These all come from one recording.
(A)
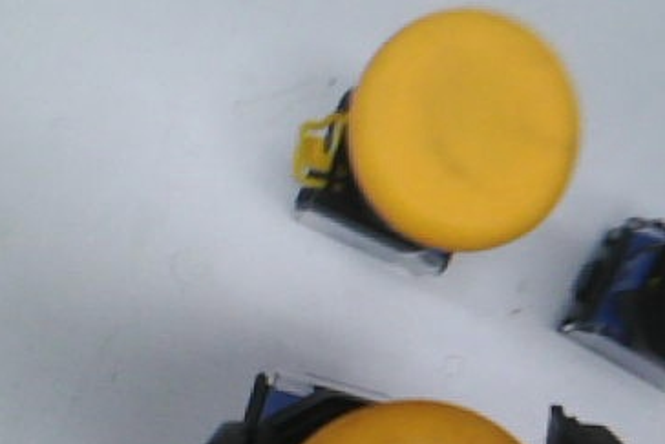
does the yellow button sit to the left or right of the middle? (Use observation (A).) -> Right.
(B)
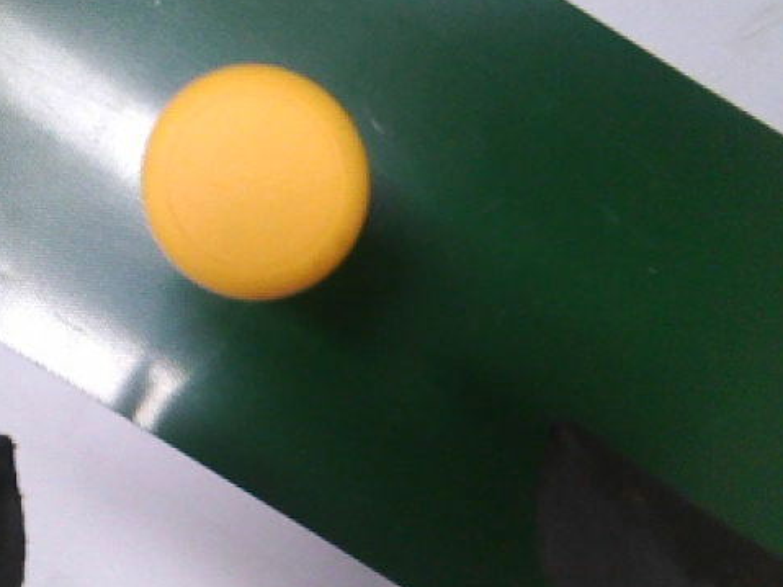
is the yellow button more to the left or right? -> Left.
